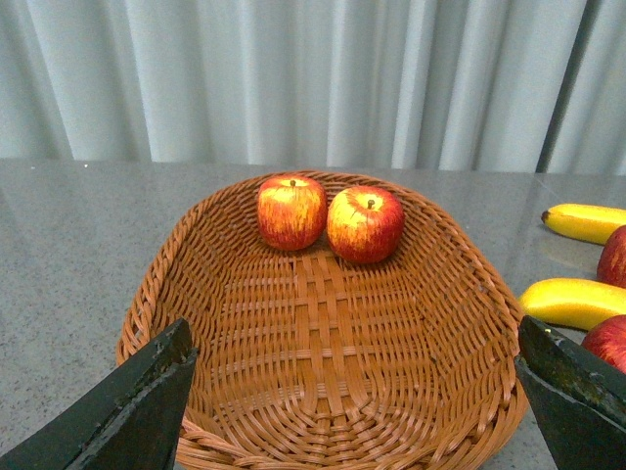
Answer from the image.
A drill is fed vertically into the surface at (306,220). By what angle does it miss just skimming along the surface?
13 degrees.
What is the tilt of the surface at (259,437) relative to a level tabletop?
4 degrees.
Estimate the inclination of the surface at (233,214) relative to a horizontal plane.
63 degrees.
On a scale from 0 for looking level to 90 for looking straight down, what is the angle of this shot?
29 degrees.
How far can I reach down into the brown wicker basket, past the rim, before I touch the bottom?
5.5 cm.
